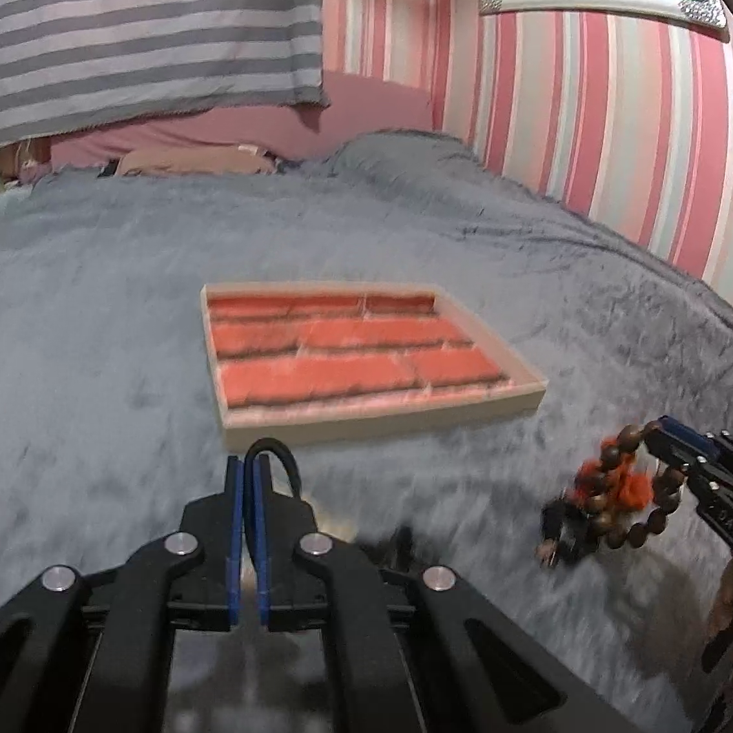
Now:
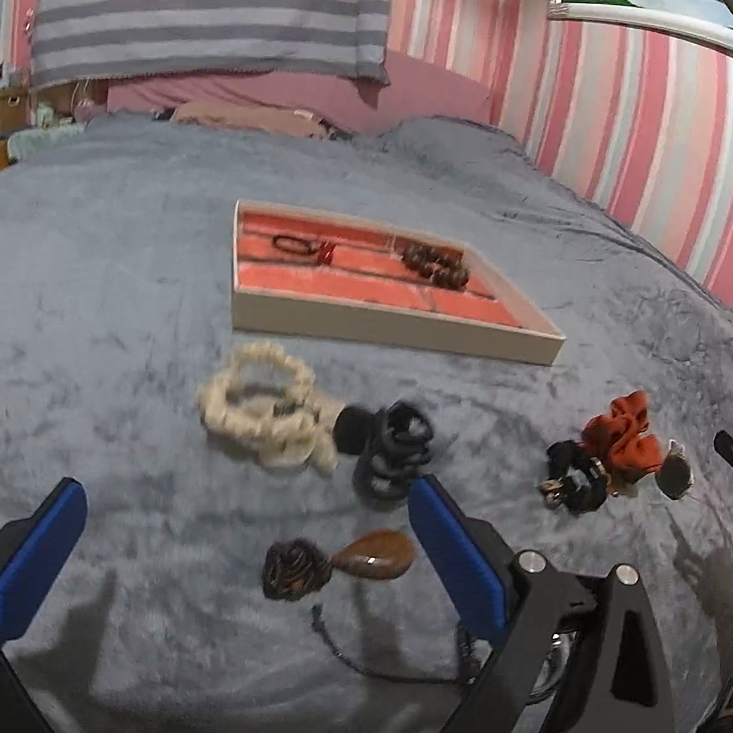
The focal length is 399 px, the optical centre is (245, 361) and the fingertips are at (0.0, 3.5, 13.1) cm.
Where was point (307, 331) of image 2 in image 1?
[301, 442]
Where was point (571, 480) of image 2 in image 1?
[565, 542]
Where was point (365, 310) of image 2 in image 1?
[356, 417]
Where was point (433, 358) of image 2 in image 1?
[425, 441]
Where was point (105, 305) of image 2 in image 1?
[93, 439]
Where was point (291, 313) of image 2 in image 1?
[283, 433]
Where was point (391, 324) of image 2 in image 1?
[380, 423]
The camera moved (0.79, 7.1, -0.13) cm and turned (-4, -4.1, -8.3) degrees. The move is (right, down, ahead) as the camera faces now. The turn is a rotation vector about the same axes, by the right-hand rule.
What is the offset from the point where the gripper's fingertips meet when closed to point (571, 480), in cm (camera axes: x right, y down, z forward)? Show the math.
Same point in image 1: (565, 542)
Lens distortion: too large to triangulate
Depth by eye ≈ 19.3 cm
Right of the camera ≈ 22.1 cm
Down from the camera ≈ 8.0 cm
Offset = (right, down, depth) − fingertips = (22.1, 8.0, 19.3) − (0.0, 3.5, 13.1) = (22.1, 4.5, 6.2) cm
If I closed now, would that point be between the fingertips? no
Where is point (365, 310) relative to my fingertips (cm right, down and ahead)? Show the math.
Same point in image 1: (356, 417)
Lens distortion: small
With the camera's turn undone = (356, 417) rotated by (4, 4.1, 8.3) degrees = (379, 408)
Disparity in y = 408 − 310 = 98 px
Pixels from centre = 408 − 361 = 47 px
Depth = (focal length × move down − pixels from centre × move ahead) ÷ disparity = (399 × 7.1 − 47 × (-0.13)) ÷ 98 = (2832.9 − (-6.11)) ÷ 98 = 2839.01 ÷ 98 = 29.0 cm
Right of the camera ≈ 9.1 cm
Down from the camera ≈ -3.8 cm
Offset = (right, down, depth) − fingertips = (9.1, -3.8, 29.0) − (0.0, 3.5, 13.1) = (9.1, -7.3, 15.9) cm
If I closed now, would that point be between the fingertips? no
